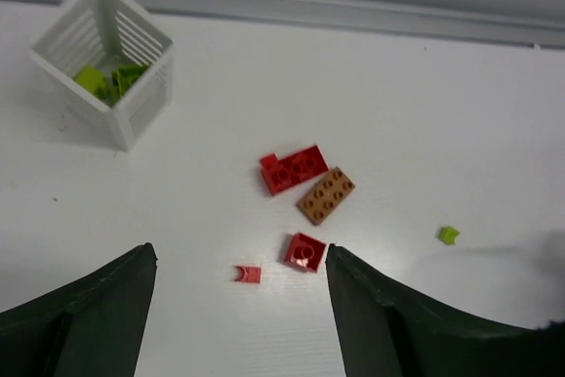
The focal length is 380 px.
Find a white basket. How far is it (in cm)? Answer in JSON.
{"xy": [101, 30], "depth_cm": 34.2}
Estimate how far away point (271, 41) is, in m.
0.440
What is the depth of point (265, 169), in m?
0.396
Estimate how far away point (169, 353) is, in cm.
35.9
